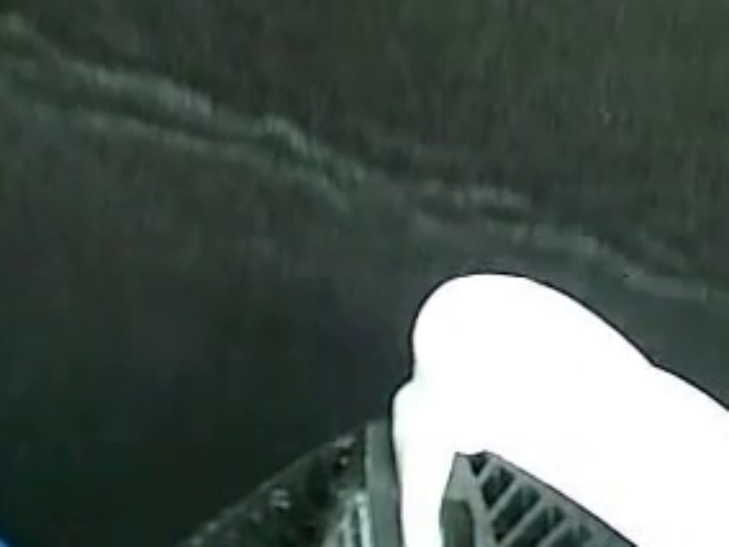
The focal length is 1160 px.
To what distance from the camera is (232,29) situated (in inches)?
7.69

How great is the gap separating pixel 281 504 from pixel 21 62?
0.355 feet

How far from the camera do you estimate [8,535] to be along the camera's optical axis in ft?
0.782

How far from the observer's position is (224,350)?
0.220 m

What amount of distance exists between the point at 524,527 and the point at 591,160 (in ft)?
0.315

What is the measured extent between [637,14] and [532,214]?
0.039 m

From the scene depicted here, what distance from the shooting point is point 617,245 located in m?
0.205

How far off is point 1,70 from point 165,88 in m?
0.026

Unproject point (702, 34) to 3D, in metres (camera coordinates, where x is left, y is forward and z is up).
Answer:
(-0.056, 0.189, 0.040)

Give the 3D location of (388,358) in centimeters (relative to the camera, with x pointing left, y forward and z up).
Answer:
(-0.5, 22.0, -1.6)

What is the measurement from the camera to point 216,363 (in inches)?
8.71

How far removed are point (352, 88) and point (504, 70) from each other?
0.025m

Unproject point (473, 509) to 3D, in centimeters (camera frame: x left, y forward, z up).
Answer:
(-1.2, 12.5, -2.6)

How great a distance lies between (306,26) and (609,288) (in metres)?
0.071

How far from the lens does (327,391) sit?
0.733 feet

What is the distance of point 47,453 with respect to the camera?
231 mm

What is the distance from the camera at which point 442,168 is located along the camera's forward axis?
202 millimetres

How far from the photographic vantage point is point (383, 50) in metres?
0.194
